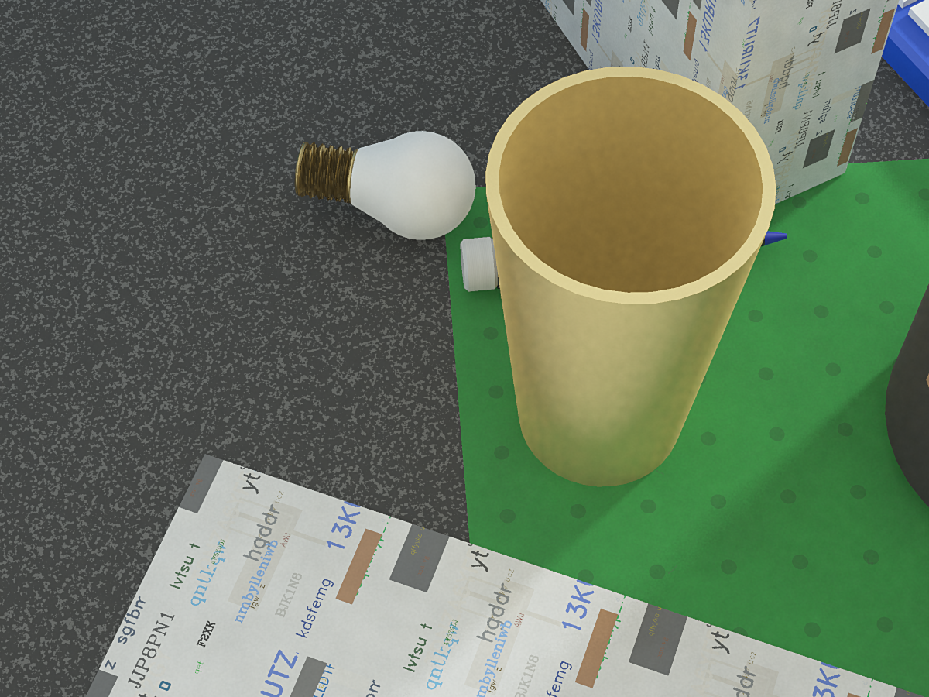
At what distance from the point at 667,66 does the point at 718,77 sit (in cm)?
3.1

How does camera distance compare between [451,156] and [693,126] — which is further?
[451,156]

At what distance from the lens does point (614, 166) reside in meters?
0.44

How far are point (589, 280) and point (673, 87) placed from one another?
80 mm

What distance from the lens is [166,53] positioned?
0.56 m

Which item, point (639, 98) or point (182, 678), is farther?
point (182, 678)

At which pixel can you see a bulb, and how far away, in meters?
(394, 181), 0.503 meters

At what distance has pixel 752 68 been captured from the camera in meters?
0.46

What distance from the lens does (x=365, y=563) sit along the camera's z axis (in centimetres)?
47.4

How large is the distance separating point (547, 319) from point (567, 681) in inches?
4.29

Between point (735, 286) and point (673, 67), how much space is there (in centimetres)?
11.8

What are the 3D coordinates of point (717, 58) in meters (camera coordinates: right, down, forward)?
(0.068, -0.078, 0.467)

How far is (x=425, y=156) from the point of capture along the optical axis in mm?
503

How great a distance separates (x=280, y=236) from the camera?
0.53 metres

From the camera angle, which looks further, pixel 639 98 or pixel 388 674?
pixel 388 674

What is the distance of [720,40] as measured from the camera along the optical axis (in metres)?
0.46

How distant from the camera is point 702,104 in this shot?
411 millimetres

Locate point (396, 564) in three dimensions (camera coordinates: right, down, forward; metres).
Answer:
(-0.018, 0.059, 0.474)
